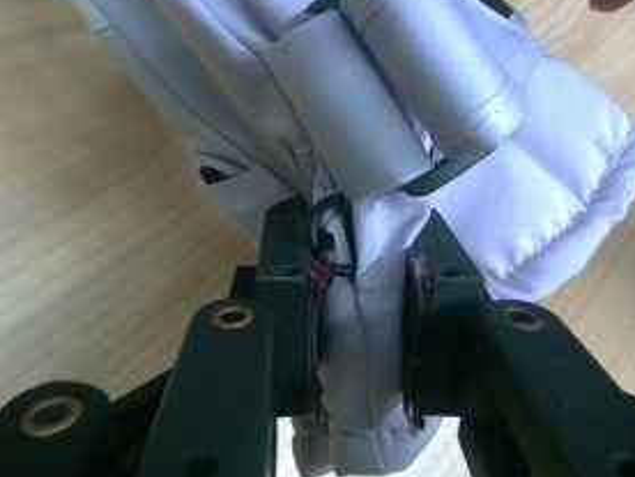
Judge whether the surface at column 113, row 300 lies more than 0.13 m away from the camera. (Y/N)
Y
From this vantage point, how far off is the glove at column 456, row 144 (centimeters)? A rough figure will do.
8
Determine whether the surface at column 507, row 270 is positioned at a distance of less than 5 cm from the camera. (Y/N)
N
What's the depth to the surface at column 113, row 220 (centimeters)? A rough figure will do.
18
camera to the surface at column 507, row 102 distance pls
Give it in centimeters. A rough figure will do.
8
